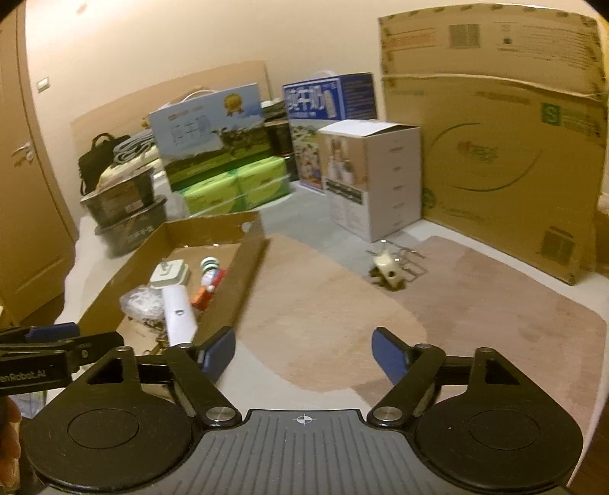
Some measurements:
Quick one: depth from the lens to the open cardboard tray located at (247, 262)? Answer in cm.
Somewhere near 43 centimetres.

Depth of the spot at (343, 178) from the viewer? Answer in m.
Roughly 0.46 metres.

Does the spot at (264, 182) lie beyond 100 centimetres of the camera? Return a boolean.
false

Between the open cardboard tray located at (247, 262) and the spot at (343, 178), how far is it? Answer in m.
Estimated: 0.21 metres.

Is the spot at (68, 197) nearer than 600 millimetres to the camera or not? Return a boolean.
false

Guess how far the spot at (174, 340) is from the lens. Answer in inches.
I'd estimate 12 inches.

